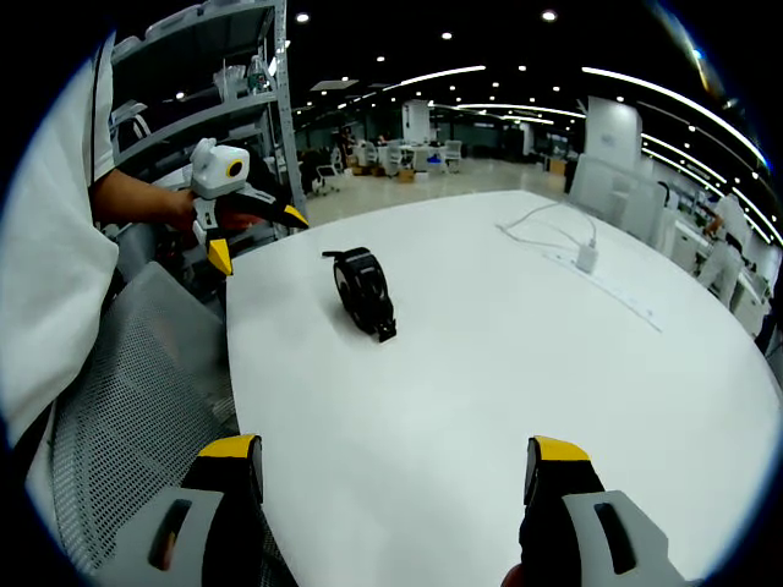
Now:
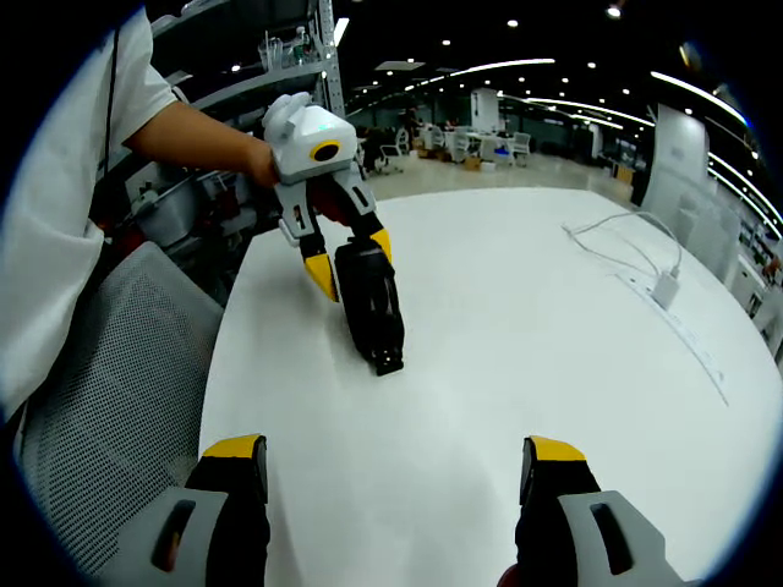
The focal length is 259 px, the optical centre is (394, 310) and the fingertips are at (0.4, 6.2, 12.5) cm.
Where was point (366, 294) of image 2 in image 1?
[370, 281]
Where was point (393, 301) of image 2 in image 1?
[384, 288]
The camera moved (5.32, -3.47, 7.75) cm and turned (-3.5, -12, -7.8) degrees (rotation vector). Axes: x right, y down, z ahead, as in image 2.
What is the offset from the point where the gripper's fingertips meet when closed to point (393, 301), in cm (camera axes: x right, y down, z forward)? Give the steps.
Same point in image 1: (384, 288)
Lens distortion: small
Corrected for the turn = (384, 288) rotated by (3.5, 12, 7.8) degrees = (443, 274)
Disparity in x = 443 - 393 = 50 px
Pixels from centre = 443 - 394 = 49 px
Depth = (focal length * move right - pixels from centre * move ahead) / disparity = (259 * 5.32 - 49 * 7.75) / 50 = (1377.88 - 379.75) / 50 = 998.13 / 50 = 20.0 cm
Right of the camera = (x - centre x) * depth / focal length = (393 - 394) * 20.0 / 259 = -0.1 cm
Down from the camera = (y - centre y) * depth / focal length = (301 - 310) * 20.0 / 259 = -0.7 cm
Offset = (right, down, depth) - fingertips = (-0.1, -0.7, 20.0) - (0.4, 6.2, 12.5) = (-0.5, -6.9, 7.5) cm
Between the fingers? no
